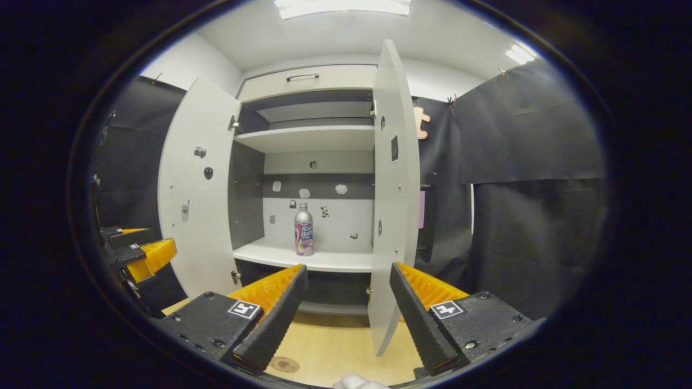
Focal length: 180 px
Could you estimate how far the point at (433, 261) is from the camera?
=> Judging by eye, the point at (433, 261) is 0.982 meters from the camera.
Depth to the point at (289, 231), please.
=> The camera is separated from the point at (289, 231) by 0.761 meters.
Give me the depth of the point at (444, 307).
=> Along the camera's viewing axis, the point at (444, 307) is 0.064 meters out.
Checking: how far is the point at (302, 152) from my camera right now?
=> The distance from the camera to the point at (302, 152) is 0.754 meters.
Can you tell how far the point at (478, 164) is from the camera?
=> The depth at the point at (478, 164) is 0.789 meters.
